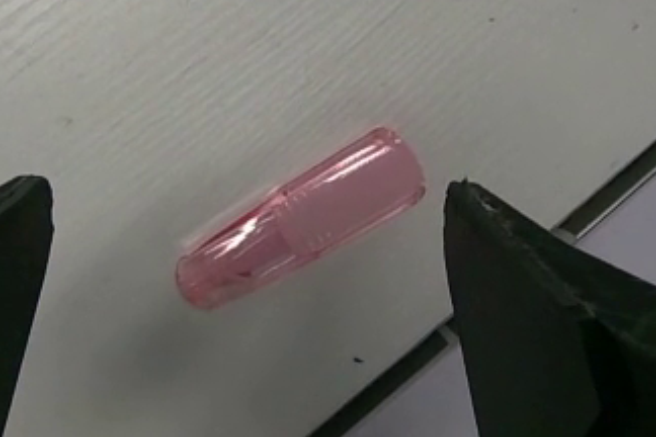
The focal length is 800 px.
> Actual length of the pink capsule @ <302, 217>, please.
9cm.
> Check whether the pink capsule @ <302, 217> measures more than 4cm from side to side. True or false?
False.
